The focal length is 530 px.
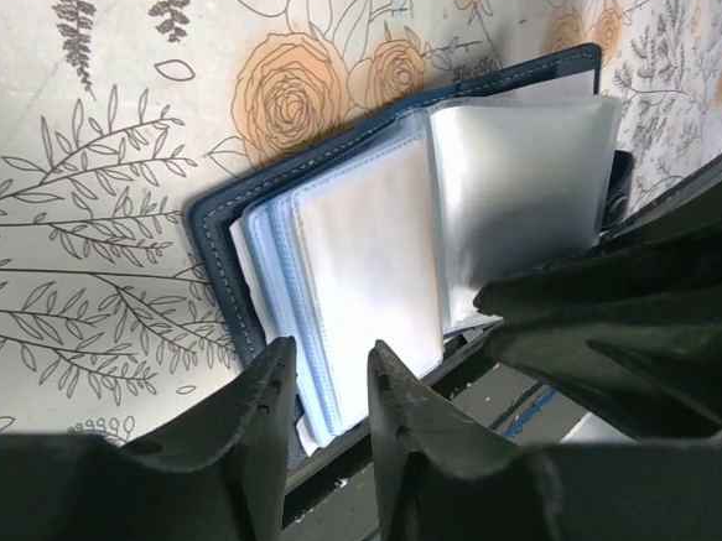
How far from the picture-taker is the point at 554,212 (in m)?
0.194

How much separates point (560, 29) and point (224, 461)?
23.0 cm

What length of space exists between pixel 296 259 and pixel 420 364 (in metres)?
0.081

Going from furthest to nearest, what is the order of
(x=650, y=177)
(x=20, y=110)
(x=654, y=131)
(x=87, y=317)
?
(x=650, y=177), (x=654, y=131), (x=87, y=317), (x=20, y=110)

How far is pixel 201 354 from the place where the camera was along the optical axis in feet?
0.484

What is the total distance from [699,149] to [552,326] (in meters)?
0.328

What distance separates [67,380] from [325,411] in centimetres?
7.9

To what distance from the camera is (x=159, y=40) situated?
11.5 centimetres

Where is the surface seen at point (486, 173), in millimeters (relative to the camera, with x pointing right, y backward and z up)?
(42, -185, 33)

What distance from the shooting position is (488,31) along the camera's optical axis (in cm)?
19.6

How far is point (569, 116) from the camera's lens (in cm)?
17.6

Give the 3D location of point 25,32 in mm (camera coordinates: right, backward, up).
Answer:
(-63, -98, 45)

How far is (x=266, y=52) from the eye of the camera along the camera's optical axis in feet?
0.443

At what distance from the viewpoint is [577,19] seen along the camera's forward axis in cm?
23.6

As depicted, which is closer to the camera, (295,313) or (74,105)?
(74,105)

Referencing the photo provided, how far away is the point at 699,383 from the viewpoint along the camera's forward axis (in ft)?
0.573

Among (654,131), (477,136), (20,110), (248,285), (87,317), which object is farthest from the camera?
(654,131)

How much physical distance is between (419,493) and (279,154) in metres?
0.109

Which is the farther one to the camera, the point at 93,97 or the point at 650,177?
the point at 650,177

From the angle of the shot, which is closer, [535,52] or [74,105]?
[74,105]

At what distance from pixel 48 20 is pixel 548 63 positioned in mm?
159

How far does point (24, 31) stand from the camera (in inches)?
3.84

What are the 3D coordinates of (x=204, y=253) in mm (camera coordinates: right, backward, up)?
(-40, -136, 4)
